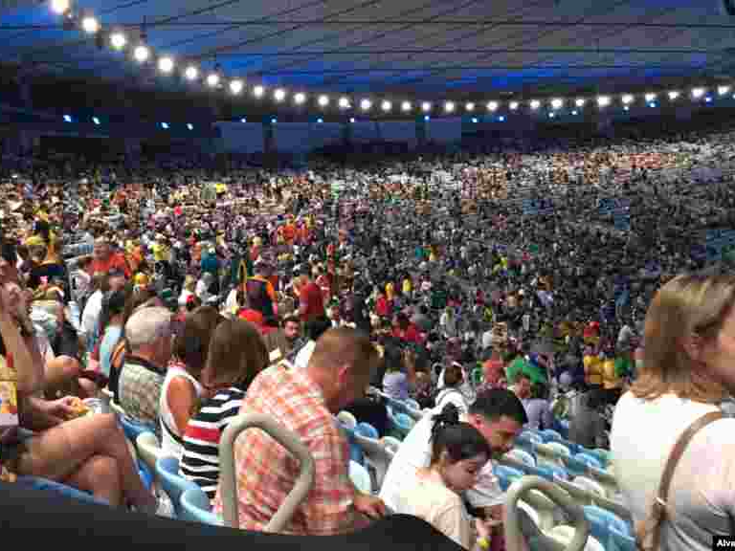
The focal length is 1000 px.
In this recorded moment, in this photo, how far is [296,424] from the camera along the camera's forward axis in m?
2.54

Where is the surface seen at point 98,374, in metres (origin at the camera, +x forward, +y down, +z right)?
(4.92, 0.49, -1.33)

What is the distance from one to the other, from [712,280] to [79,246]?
12.2 m

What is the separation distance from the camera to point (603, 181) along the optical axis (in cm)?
3780

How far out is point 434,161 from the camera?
4869 centimetres

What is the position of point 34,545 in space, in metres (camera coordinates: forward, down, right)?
(0.74, 0.20, -0.25)

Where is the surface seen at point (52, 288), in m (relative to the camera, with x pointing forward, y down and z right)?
(7.42, 0.10, -2.36)

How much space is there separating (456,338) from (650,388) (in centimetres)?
1342

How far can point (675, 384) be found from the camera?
76.6 inches

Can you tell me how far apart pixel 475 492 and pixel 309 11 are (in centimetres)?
2521

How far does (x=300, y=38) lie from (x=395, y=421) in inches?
1021

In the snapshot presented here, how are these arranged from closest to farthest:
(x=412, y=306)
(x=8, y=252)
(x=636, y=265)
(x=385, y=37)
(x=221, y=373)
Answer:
(x=221, y=373)
(x=8, y=252)
(x=412, y=306)
(x=636, y=265)
(x=385, y=37)

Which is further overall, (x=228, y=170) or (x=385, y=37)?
(x=228, y=170)

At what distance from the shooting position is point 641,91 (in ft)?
160

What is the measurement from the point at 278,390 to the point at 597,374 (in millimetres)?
10835

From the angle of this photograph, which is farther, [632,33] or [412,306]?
[632,33]

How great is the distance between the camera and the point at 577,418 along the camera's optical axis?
837cm

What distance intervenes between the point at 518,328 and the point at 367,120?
126 ft

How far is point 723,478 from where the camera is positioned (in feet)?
5.62

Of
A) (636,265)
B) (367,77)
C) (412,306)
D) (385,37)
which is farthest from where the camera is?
(367,77)

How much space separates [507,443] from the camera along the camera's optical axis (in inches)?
165

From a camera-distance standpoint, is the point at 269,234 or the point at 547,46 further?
the point at 547,46

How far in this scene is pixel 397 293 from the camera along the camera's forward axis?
18448mm
